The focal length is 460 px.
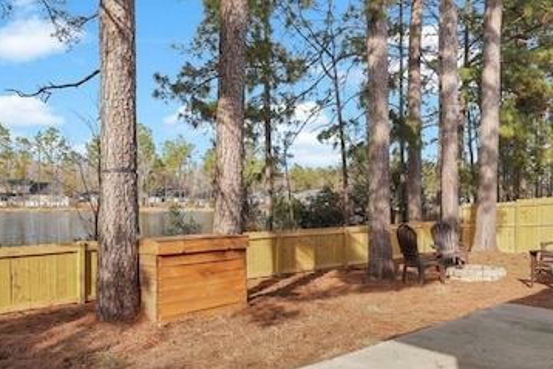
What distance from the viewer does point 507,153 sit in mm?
16815

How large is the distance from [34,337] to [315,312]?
3.17 metres

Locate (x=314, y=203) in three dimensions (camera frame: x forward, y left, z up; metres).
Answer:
(14.25, -1.16, -0.60)

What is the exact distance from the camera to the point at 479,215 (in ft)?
38.3

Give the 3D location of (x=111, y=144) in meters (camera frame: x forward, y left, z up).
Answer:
(5.14, 1.82, 0.43)

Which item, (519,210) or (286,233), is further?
(519,210)

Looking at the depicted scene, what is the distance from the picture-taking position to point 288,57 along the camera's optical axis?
13.1 metres

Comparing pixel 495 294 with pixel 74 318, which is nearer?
pixel 74 318

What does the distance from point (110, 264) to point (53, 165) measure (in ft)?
36.7

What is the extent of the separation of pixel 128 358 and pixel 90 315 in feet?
5.08

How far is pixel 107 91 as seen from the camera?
5213mm

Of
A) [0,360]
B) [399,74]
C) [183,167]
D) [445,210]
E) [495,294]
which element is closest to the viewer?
[0,360]

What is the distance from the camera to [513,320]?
462 centimetres

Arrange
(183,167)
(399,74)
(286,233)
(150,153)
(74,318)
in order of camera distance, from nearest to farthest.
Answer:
(74,318) < (286,233) < (399,74) < (150,153) < (183,167)

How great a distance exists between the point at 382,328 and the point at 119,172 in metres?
3.32

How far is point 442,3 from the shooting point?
10.4 m

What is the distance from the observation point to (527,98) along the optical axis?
15.7 m

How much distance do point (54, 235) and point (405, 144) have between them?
16.6 m

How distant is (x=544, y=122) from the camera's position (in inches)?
645

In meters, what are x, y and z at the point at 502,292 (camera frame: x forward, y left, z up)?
(6.69, -3.29, -1.59)

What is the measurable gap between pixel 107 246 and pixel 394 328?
321cm

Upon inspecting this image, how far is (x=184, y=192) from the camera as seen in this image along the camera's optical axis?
172 feet

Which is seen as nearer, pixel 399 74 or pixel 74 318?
pixel 74 318
